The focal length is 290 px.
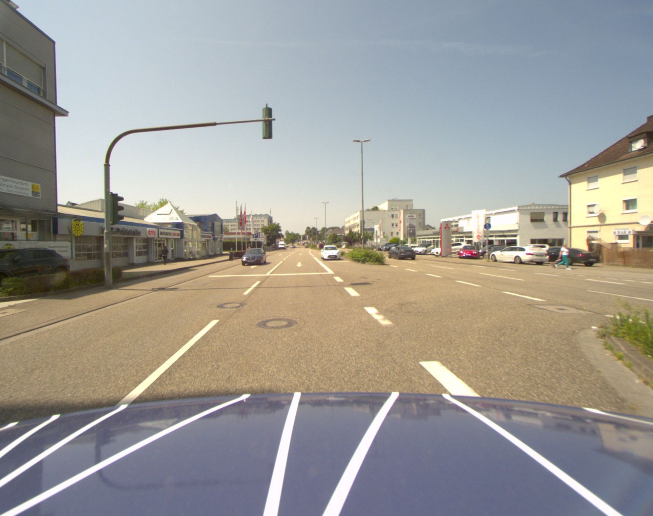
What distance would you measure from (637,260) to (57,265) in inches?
1453

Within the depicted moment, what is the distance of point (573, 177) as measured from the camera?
35.1 m

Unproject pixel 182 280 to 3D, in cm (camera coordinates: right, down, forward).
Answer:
(-710, 111, 1343)

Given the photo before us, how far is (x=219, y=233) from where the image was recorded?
4959cm

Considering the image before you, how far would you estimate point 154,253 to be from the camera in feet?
90.4

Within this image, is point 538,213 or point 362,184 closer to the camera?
point 362,184

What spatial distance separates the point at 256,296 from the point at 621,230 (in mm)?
32989

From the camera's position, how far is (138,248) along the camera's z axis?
2737 centimetres

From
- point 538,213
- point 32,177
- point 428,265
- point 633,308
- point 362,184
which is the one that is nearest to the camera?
point 633,308

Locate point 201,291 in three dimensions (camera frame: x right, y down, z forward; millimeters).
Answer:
(-4835, 1251, 10591)

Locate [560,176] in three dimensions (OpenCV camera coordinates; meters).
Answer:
(26.45, -9.48, 36.00)

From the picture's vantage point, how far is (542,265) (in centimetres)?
2425

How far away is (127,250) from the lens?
27.3 meters

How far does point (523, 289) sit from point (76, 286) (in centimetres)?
1636

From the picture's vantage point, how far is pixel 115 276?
434 inches

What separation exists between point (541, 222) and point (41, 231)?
2132 inches

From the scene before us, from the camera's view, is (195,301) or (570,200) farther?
(570,200)

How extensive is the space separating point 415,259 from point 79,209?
106 feet

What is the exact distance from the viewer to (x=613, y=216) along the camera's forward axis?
102 ft

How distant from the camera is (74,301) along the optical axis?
26.0ft

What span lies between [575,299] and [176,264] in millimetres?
26724

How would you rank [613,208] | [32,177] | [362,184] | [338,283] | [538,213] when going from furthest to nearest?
[538,213], [613,208], [362,184], [32,177], [338,283]
